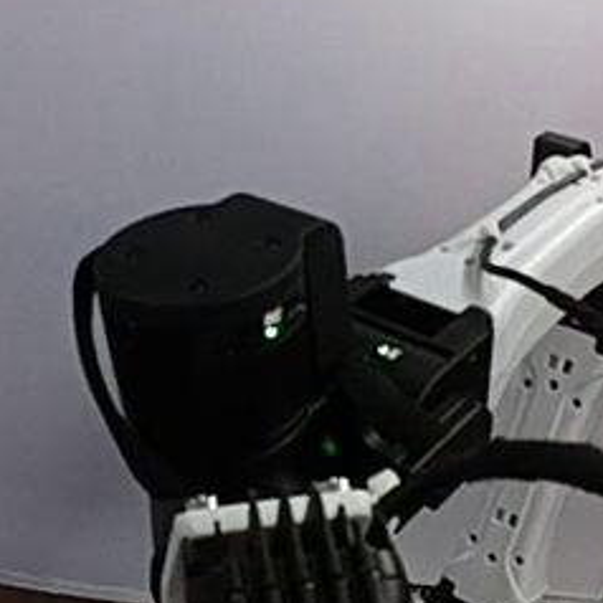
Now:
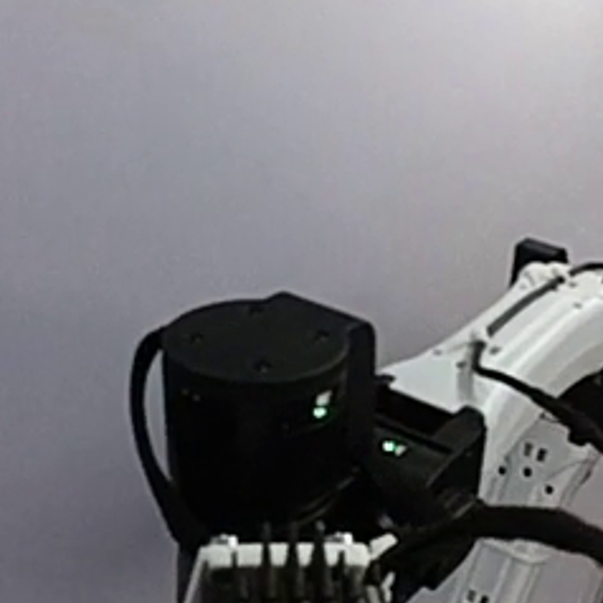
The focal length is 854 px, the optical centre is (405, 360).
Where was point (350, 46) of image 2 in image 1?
out of view
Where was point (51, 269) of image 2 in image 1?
[81, 187]
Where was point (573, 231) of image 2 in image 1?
out of view
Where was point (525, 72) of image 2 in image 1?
out of view
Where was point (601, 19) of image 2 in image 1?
out of view
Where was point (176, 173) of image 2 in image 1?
[205, 87]
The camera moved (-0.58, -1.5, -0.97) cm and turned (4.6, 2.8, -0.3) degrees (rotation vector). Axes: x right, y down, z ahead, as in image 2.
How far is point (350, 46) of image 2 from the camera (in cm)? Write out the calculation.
Match in image 1: out of view, so can't triangulate
Depth by eye ≈ 65.7 cm
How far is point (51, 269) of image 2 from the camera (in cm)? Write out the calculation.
Match in image 1: (81, 187)
Lens distortion: too large to triangulate
Depth by eye ≈ 64.3 cm
